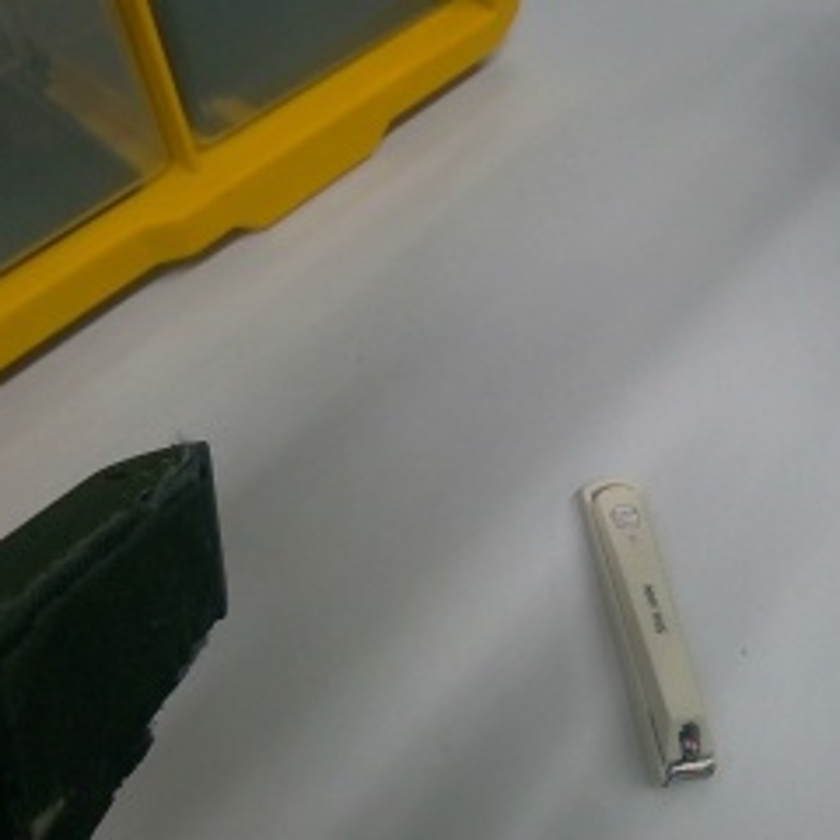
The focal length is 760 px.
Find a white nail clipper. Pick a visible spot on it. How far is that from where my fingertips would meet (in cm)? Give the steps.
Where the fingertips would meet: pixel (590, 470), depth: about 11.4 cm
White nail clipper: pixel (624, 547), depth: about 18.3 cm
Ahead = object depth - fingertip depth = 18.3 - 11.4 = 6.9 cm
Right of the fingertips: about 1.4 cm
Down from the fingertips: about 2.3 cm
Distance = sqrt(ahead^2 + right^2 + down^2) = sqrt(6.9^2 + 1.4^2 + 2.3^2) = 7.4 cm
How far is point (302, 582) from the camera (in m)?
0.18
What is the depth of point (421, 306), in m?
0.23
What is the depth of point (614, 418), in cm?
21.3
